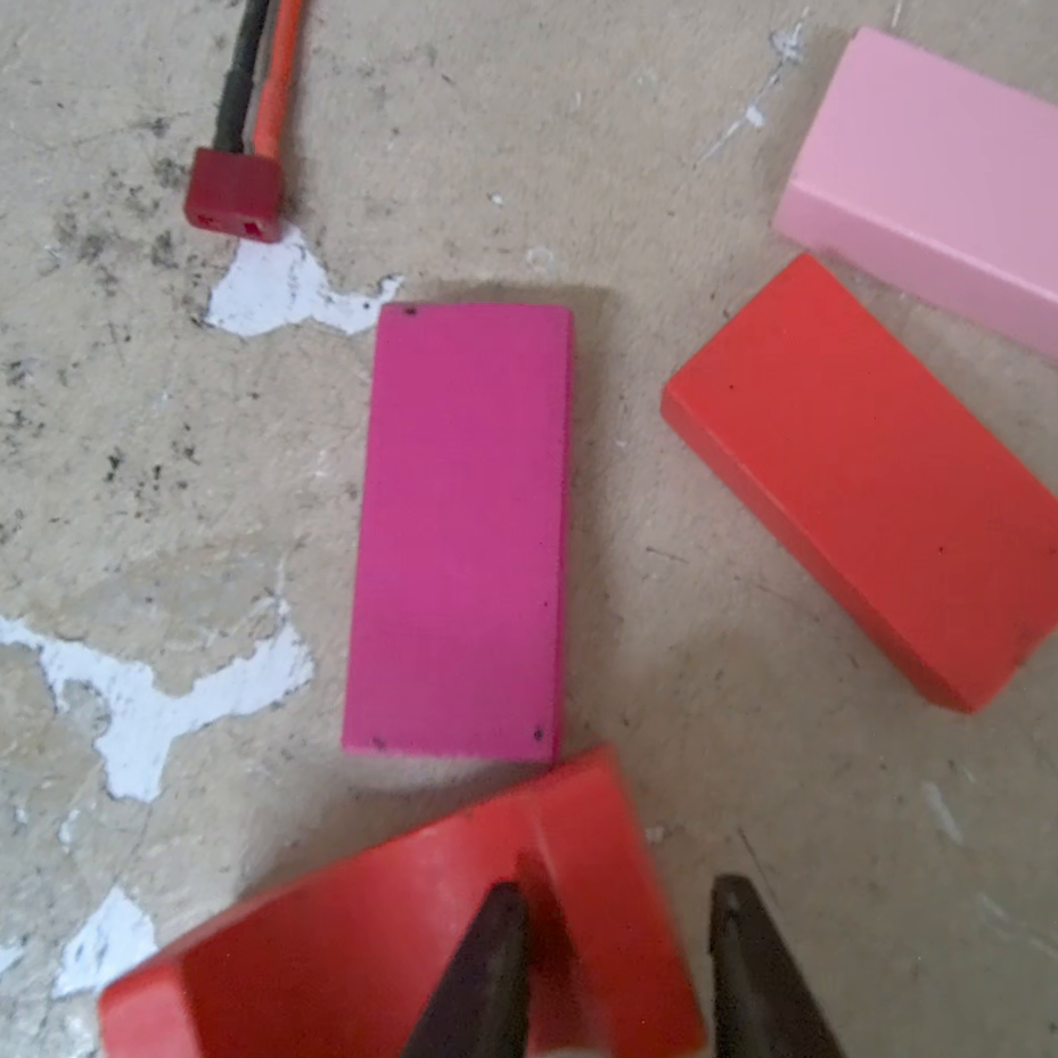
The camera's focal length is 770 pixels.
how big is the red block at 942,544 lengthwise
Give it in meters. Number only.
0.059

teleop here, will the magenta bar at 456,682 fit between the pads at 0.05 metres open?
Yes

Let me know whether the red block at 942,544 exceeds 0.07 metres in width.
No

